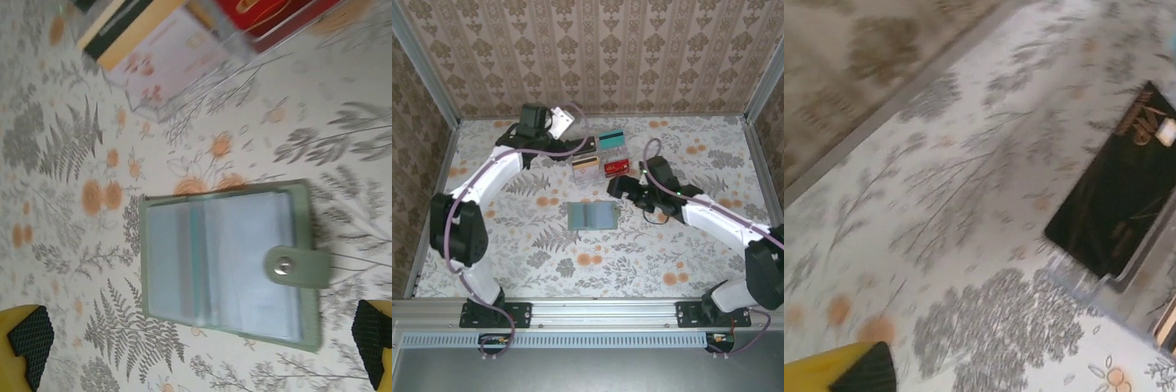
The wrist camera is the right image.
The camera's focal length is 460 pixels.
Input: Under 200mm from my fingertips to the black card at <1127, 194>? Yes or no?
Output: yes
